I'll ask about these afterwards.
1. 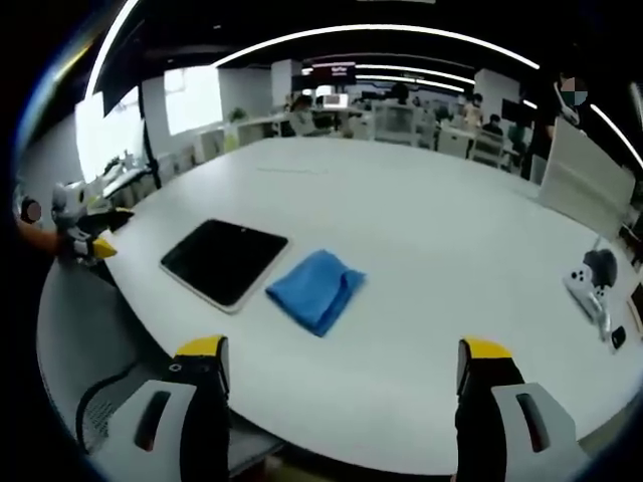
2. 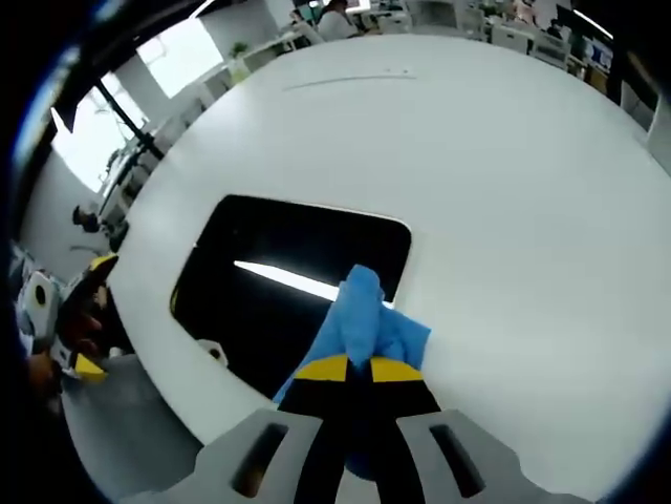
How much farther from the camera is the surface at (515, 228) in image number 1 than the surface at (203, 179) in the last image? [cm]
10.5 cm
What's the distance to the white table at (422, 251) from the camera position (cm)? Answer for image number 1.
33.2 cm
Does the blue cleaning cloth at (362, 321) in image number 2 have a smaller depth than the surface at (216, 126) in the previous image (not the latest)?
Yep
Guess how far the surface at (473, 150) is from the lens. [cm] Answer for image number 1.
220.2 cm
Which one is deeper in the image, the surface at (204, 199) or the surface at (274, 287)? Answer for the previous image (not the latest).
The surface at (204, 199)
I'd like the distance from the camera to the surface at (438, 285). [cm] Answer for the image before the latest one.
27.4 cm
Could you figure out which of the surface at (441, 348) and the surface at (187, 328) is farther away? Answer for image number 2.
The surface at (187, 328)
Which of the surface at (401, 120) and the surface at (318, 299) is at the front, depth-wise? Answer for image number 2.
The surface at (318, 299)
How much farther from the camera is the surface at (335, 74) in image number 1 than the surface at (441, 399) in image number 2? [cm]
212.1 cm
